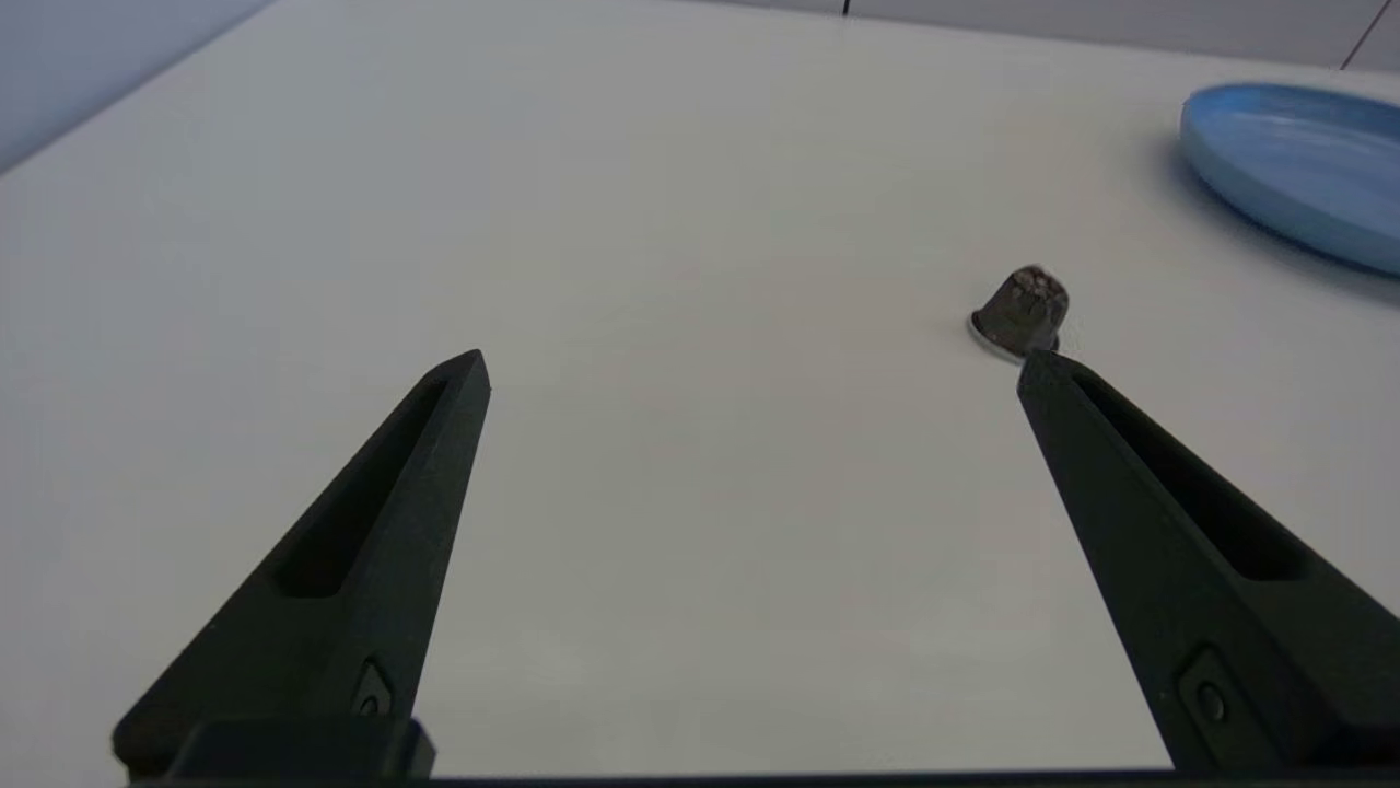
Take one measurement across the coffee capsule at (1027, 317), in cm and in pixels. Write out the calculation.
Actual size ≈ 3.4 cm
Edge pixels: (994, 351), (1061, 285)
Size in the image = √((1061 - 994)² + (351 - 285)²) = 94 px
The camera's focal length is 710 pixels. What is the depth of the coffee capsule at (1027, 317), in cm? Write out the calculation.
Depth = focal length × actual size / size in the image = 710 × 3.4 / 94 = 25.7 cm
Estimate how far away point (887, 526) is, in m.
0.213
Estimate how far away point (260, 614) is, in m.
0.069
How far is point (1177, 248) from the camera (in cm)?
34.7
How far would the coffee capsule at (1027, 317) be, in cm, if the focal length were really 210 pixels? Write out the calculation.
Depth = focal length × actual size / size in the image = 210 × 3.4 / 94 = 7.6 cm
